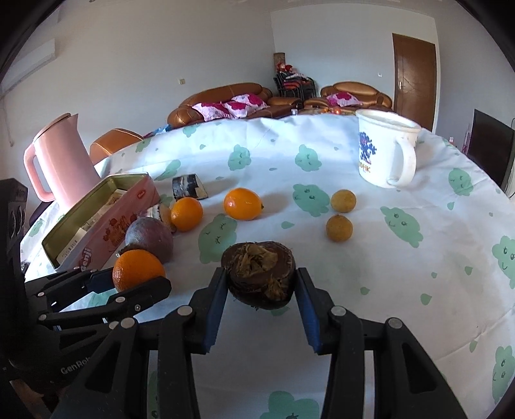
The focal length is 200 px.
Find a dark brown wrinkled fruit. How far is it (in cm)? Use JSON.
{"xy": [261, 269], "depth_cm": 10.8}
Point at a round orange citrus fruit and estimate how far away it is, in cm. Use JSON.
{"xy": [136, 267], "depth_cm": 12.8}
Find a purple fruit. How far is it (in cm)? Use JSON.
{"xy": [149, 234], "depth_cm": 16.2}
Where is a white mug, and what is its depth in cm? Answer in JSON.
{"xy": [381, 130], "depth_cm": 19.0}
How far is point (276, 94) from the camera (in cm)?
357.3
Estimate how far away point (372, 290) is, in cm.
13.6
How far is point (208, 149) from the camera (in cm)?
36.6
